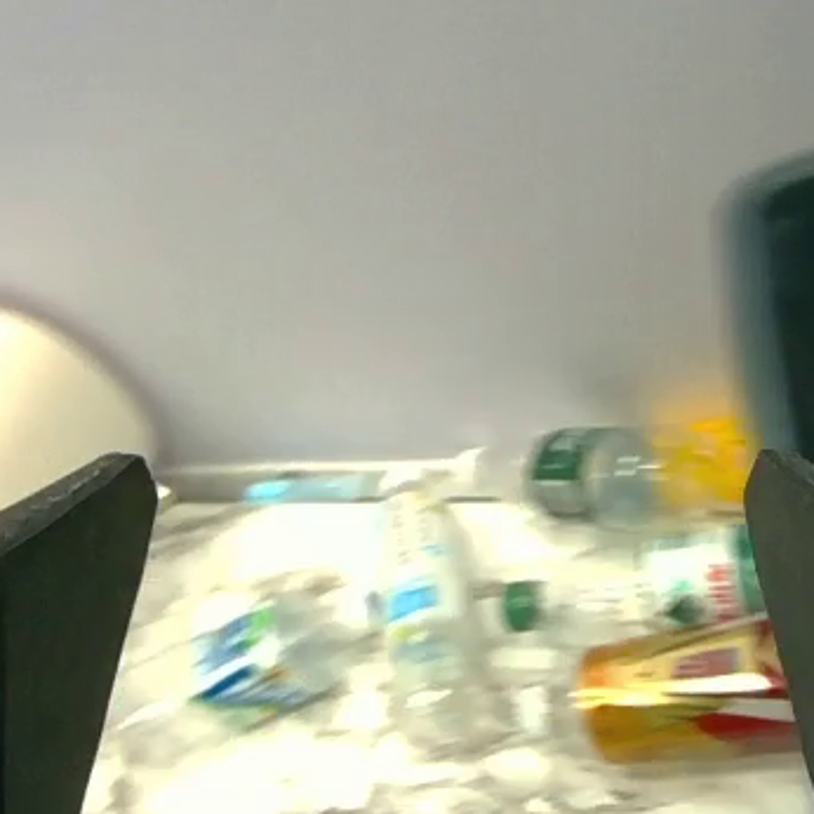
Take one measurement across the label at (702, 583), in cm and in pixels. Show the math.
Physical size ≈ 5.1 cm
Edge pixels: (692, 534), (711, 622)
Size in pixels = √((711 − 692)² + (622 − 534)²) = 90 px
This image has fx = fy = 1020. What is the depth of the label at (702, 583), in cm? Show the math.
Distance = focal length × physical size ÷ size in pixels = 1020 × 5.1 ÷ 90 = 57.8 cm
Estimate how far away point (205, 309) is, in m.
0.738
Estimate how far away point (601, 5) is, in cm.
46.9
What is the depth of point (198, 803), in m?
0.694
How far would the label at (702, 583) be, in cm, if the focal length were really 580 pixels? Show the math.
Distance = focal length × physical size ÷ size in pixels = 580 × 5.1 ÷ 90 = 32.9 cm
